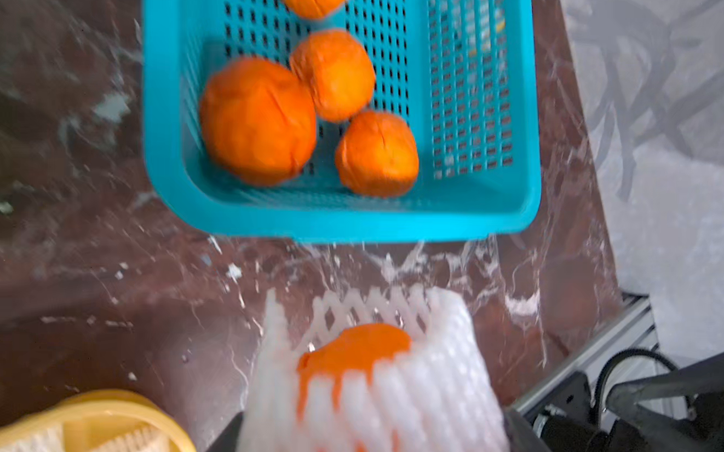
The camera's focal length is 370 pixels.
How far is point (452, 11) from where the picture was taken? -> 33.4 cm
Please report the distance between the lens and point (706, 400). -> 19.5 cm
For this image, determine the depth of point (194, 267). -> 25.5 cm
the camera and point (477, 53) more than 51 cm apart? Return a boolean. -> false
